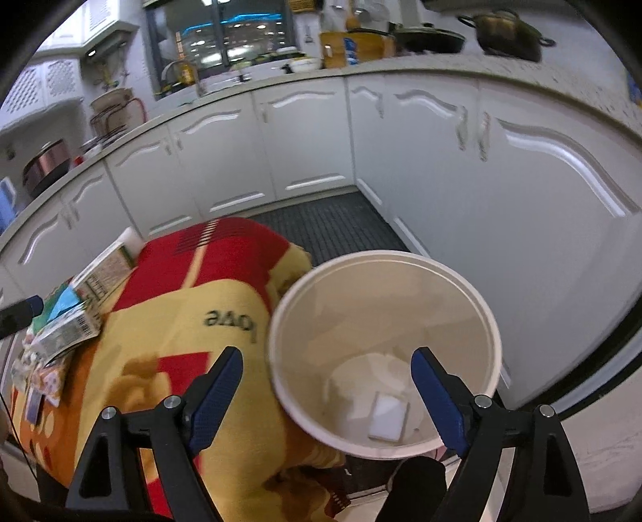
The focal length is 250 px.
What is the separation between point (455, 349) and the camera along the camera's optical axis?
1.044ft

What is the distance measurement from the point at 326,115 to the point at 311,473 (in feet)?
4.65

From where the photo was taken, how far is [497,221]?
414mm

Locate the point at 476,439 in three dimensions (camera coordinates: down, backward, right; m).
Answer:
(0.045, -0.051, 0.045)

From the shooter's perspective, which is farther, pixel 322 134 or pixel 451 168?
pixel 322 134

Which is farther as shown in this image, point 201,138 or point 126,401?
point 201,138

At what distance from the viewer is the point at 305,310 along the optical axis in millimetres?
330

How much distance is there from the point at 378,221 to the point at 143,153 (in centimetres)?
130.3

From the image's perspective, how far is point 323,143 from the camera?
116.3 centimetres

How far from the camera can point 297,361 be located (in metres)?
0.31

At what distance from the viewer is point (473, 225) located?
0.50 meters

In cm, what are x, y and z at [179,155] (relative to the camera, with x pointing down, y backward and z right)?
(-67.5, -100.4, -74.6)

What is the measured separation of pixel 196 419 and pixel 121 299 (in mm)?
293

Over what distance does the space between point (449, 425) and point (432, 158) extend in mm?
698

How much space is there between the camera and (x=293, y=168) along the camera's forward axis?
1.23m

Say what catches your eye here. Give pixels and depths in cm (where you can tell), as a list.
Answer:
- dark floor mat (333, 225): 119.1 cm
- white round bin (488, 317): 24.4 cm
- small white packet (388, 416)

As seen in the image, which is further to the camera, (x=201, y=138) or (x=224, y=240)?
(x=201, y=138)

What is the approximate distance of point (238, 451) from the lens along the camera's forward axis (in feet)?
0.44
